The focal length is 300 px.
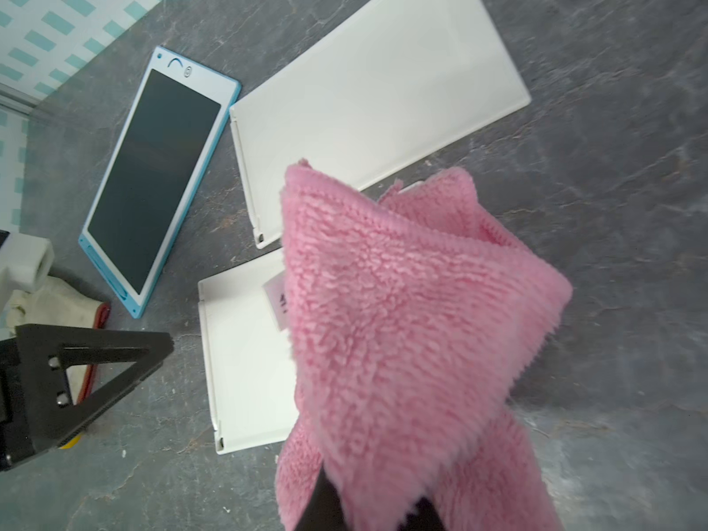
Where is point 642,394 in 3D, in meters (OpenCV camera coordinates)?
(0.159, 0.066, 0.156)

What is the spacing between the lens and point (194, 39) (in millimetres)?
389

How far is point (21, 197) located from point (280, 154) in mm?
636

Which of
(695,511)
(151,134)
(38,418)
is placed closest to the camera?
(695,511)

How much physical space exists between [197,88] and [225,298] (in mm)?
245

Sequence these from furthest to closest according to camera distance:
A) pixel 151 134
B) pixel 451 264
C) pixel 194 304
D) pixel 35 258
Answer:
pixel 151 134 → pixel 194 304 → pixel 35 258 → pixel 451 264

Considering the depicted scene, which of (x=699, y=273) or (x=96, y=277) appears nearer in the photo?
(x=699, y=273)

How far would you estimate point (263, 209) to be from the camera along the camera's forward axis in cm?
30.0

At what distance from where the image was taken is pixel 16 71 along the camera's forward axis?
55.2 centimetres

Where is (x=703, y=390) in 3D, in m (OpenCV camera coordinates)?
(0.182, 0.061, 0.145)

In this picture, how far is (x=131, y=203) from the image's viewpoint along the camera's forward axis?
16.01 inches

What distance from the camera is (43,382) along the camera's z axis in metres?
0.18

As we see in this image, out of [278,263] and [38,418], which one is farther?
[278,263]

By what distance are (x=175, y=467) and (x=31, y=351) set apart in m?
0.20

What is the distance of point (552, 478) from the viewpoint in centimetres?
17.1

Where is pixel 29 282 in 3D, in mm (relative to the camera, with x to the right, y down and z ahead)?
(-226, 11, 220)

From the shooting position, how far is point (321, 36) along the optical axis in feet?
0.95

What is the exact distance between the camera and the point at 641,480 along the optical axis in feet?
0.50

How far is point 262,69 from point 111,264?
31.0 cm

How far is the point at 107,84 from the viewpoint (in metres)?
0.49

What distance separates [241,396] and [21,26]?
645 millimetres

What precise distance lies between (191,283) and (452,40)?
1.100 feet

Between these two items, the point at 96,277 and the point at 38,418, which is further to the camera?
the point at 96,277
